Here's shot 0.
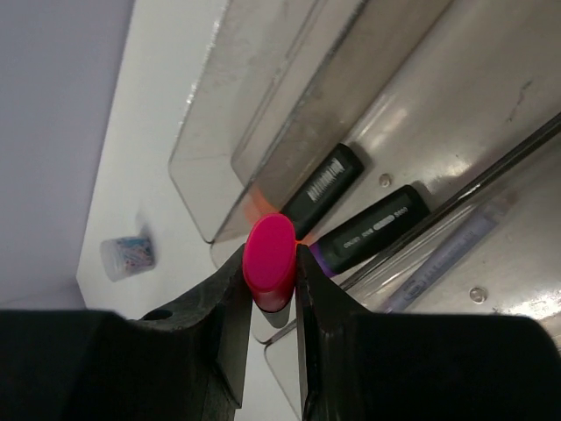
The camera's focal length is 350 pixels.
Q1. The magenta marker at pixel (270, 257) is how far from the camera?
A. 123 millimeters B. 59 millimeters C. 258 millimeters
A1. A

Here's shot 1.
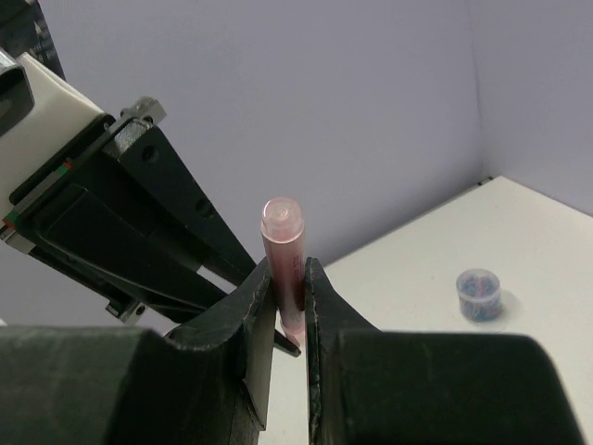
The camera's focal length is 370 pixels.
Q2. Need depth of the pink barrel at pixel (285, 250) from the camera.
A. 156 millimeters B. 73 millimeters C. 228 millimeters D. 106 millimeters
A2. D

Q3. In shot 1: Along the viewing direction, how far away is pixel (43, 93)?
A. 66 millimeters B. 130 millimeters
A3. B

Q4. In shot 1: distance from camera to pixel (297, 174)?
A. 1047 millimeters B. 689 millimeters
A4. B

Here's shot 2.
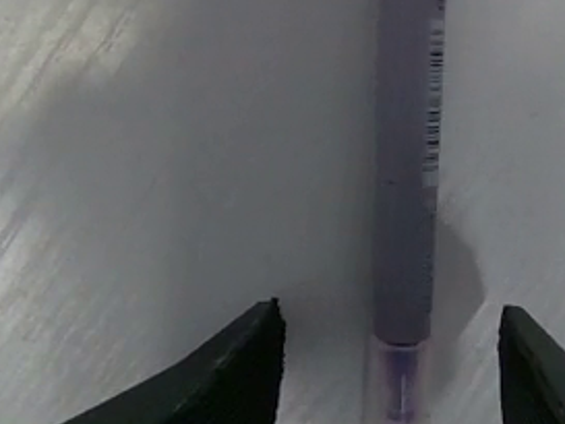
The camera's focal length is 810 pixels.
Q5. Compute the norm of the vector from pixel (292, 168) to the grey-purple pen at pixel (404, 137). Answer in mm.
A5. 21 millimeters.

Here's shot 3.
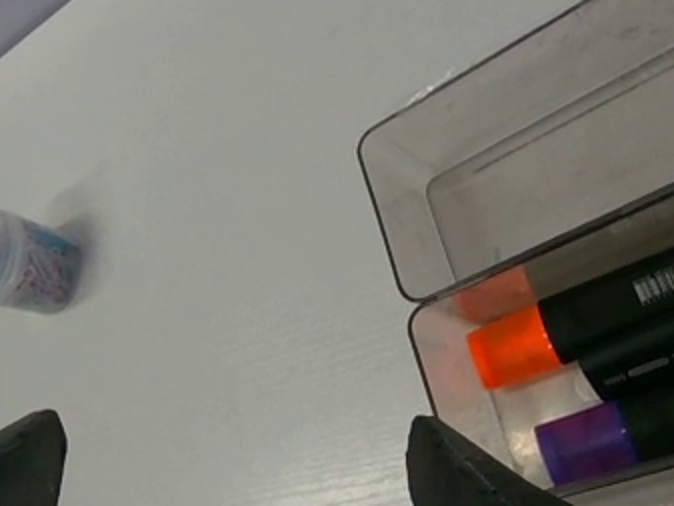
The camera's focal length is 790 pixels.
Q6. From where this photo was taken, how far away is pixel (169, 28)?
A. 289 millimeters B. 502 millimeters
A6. B

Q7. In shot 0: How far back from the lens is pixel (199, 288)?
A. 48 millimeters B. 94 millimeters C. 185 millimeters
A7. B

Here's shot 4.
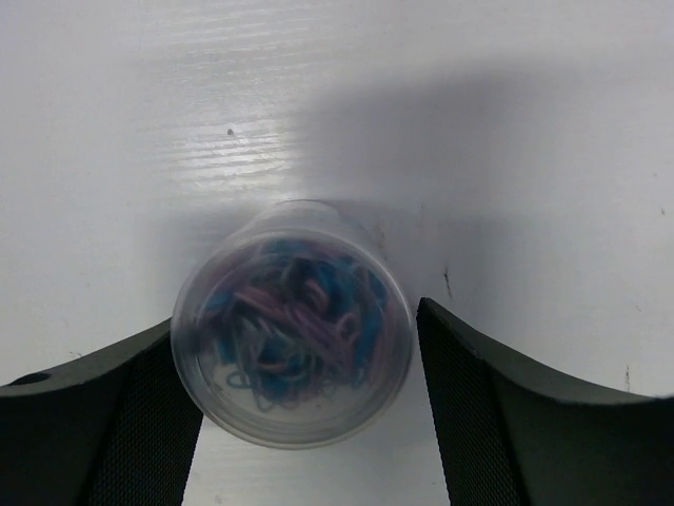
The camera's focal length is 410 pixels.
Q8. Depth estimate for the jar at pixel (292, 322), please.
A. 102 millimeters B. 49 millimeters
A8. A

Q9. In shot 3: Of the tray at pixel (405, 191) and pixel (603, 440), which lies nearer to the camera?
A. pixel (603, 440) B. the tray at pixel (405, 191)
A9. A

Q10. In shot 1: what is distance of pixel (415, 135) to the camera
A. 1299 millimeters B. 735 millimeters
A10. B

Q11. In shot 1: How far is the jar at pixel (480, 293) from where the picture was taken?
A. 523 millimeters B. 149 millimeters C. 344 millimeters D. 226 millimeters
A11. A

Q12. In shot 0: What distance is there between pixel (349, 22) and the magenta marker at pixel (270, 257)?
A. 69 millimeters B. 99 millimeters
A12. B

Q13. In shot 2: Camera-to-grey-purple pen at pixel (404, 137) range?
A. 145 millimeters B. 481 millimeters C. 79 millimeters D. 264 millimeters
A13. A

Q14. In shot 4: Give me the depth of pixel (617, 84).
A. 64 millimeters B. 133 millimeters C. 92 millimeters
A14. B

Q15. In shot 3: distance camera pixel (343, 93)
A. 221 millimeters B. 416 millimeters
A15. B

